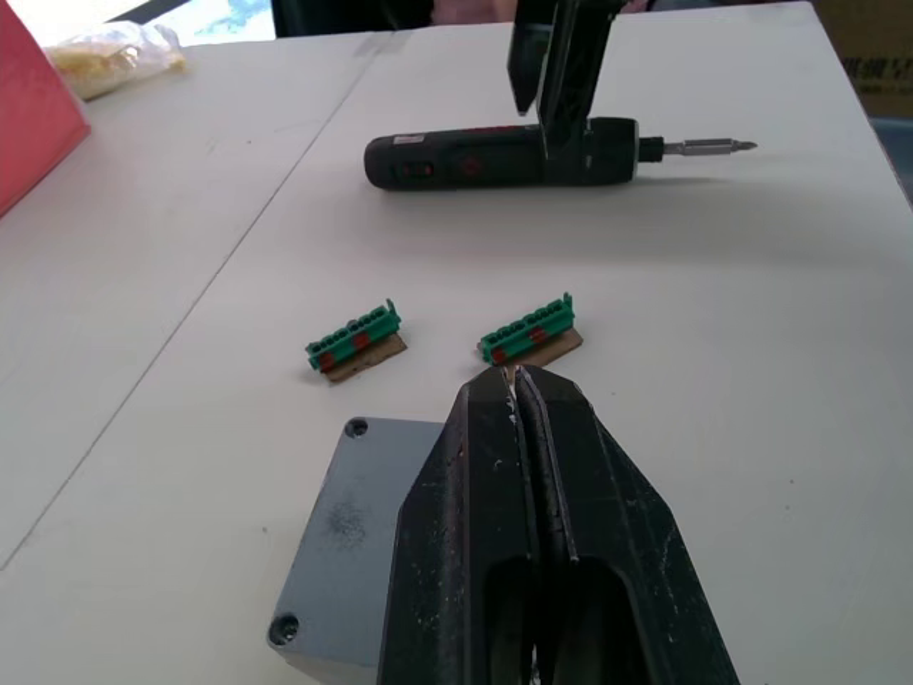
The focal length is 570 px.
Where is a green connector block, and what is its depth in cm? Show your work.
Position in the image: (340, 346)
Edges: (309, 362), (395, 314)
Size in the image = √((395 − 309)² + (362 − 314)²) = 98 px
Actual size ≈ 4.8 cm
Distance from the camera = focal length × actual size ÷ size in the image = 570 × 4.8 ÷ 98 = 27.9 cm
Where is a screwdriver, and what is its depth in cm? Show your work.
Position in the image: (502, 156)
Edges: (366, 170), (736, 139)
Size in the image = √((736 − 366)² + (170 − 139)²) = 371 px
Actual size ≈ 23.6 cm
Distance from the camera = focal length × actual size ÷ size in the image = 570 × 23.6 ÷ 371 = 36.3 cm
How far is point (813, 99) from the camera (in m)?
0.397
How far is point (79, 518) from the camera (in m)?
0.245
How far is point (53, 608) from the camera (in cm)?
21.8
